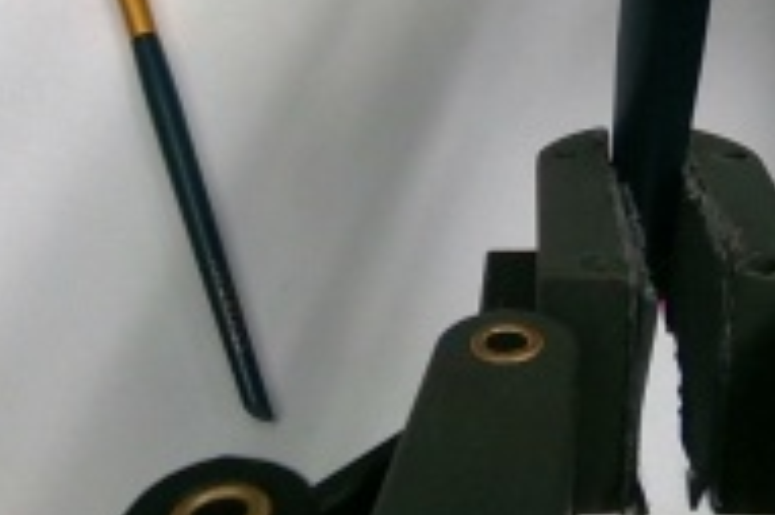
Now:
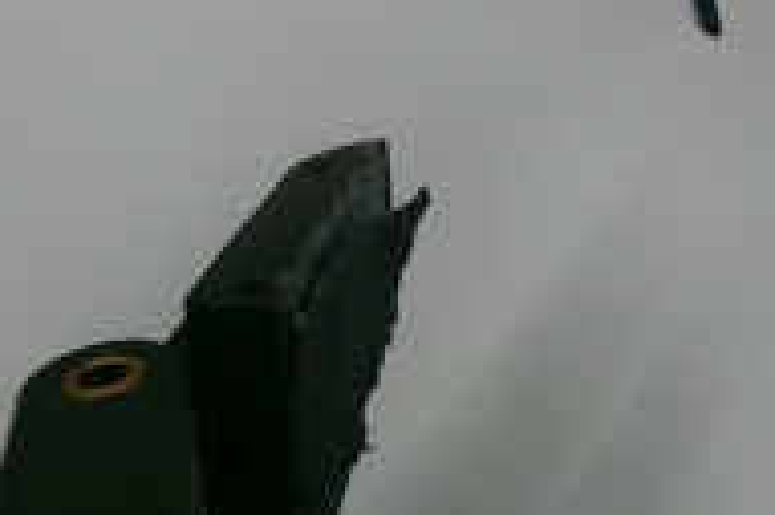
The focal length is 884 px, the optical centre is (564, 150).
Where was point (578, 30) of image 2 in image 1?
[69, 503]
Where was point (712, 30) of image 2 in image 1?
[262, 415]
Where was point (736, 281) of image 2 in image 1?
out of view
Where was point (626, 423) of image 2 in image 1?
out of view
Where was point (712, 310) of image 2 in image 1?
out of view
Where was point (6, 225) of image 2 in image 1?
out of view
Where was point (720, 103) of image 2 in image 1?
out of view
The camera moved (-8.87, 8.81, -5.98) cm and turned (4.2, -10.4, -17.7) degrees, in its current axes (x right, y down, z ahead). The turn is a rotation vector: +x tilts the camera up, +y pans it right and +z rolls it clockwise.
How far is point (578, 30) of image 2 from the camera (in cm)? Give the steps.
In image 1: (69, 503)
Lens distortion: small
Without the rotation = (69, 503) rotated by (-4.2, 10.4, 17.7) degrees = (166, 409)
Parallax in x = 166 - 578 = -412 px
Pixels from centre = 166 - 564 = -398 px
Depth = (focal length * move right - pixels from centre * move ahead) / parallax = (884 * (-8.87) - (-398) * (-5.98)) / (-412) = (-7841.08 - 2380.04) / (-412) = -10221.12 / (-412) = 24.8 cm
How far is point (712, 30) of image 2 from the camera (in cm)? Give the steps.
In image 1: (262, 415)
Lens distortion: small
Without the rotation = (262, 415) rotated by (-4.2, 10.4, 17.7) degrees = (353, 393)
Parallax in y = 393 - 30 = 363 px
Pixels from centre = 393 - 150 = 243 px
Depth = (focal length * move down - pixels from centre * move ahead) / parallax = (884 * 8.81 - 243 * (-5.98)) / 363 = (7788.04 - (-1453.14)) / 363 = 9241.18 / 363 = 25.5 cm
